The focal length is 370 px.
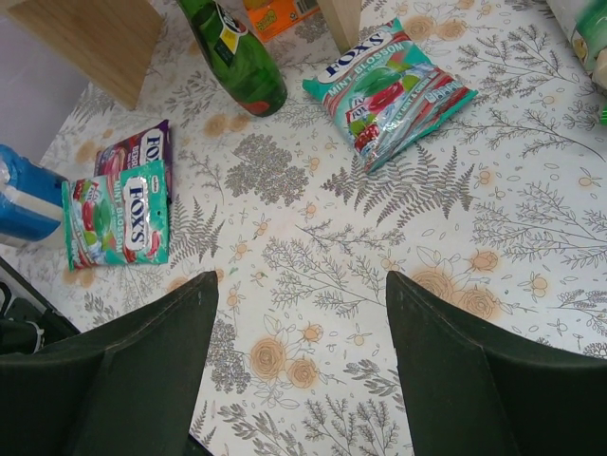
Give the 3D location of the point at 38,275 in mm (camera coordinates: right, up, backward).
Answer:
(-417, -67, -579)

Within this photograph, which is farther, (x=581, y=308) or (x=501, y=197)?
(x=501, y=197)

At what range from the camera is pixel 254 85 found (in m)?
0.438

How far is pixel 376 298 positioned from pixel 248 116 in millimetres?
303

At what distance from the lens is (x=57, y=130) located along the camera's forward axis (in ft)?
2.395

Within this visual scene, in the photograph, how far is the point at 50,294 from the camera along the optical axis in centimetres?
55.1

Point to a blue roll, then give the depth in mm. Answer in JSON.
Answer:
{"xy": [24, 199], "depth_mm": 492}

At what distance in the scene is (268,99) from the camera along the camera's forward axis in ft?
1.518

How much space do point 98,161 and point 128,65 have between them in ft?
0.581

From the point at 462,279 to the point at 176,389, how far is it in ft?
0.937

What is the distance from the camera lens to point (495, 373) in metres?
0.064

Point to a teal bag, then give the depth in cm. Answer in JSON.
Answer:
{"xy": [119, 217], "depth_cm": 49.7}

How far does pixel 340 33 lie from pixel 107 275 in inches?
17.11

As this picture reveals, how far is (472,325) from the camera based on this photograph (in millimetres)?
90

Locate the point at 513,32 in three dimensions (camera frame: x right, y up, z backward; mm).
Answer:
(220, 209, -387)

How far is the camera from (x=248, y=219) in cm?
44.7

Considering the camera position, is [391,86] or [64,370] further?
[391,86]

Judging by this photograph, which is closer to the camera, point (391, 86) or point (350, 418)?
point (350, 418)

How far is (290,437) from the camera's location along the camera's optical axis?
343 millimetres
